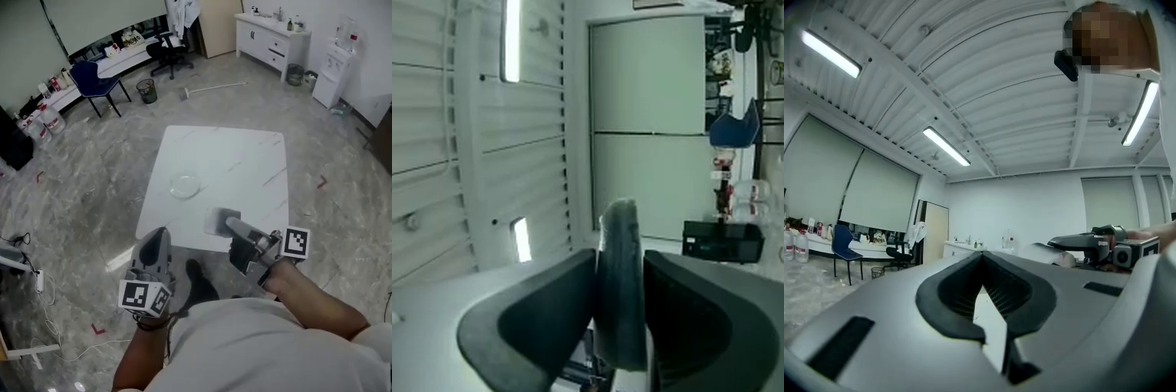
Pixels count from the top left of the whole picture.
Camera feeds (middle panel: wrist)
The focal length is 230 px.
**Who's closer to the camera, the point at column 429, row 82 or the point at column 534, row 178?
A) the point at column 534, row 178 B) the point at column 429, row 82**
B

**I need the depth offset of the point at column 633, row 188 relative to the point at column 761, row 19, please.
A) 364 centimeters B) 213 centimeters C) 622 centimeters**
B

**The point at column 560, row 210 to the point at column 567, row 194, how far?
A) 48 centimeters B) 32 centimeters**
B

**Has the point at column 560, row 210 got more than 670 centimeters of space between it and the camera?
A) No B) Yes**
A

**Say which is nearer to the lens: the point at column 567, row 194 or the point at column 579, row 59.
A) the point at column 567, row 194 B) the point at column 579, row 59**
B

